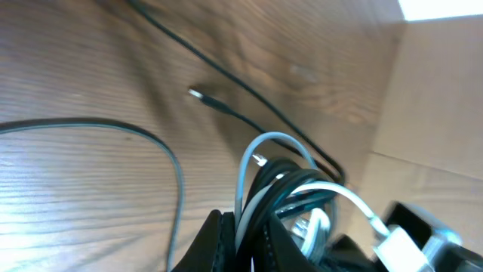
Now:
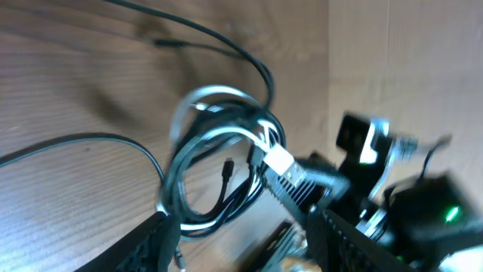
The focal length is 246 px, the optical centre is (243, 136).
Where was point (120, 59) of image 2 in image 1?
[189, 66]
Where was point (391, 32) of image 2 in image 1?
[450, 123]
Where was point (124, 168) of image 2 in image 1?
[153, 170]
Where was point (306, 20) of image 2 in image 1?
[365, 88]
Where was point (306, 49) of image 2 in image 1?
[358, 114]
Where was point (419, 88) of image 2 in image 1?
[473, 190]
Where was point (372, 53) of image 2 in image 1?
[424, 138]
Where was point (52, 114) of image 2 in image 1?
[112, 94]
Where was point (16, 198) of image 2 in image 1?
[47, 162]
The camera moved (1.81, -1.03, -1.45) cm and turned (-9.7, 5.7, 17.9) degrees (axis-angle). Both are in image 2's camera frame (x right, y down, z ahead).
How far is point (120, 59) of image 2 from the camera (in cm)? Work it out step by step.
Match in image 1: (189, 66)
Lens distortion: small
Without the rotation = (189, 66) rotated by (9.7, -5.7, -17.9) degrees = (131, 42)
Parallax in y = 42 - 59 = -17 px
Pixels from centre = 42 - 136 = -94 px
Depth = (focal length · move down - pixels from centre · move ahead) / parallax = (246 · (-1.03) - (-94) · (-1.45)) / (-17) = (-253.38 - 136.3) / (-17) = -389.68 / (-17) = 22.9 cm
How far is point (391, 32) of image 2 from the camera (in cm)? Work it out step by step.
Match in image 1: (450, 123)
Lens distortion: small
Without the rotation = (450, 123) rotated by (9.7, -5.7, -17.9) degrees = (400, 25)
Parallax in x = 400 - 391 = 9 px, too small to triangulate
Depth ≈ 68.7 cm
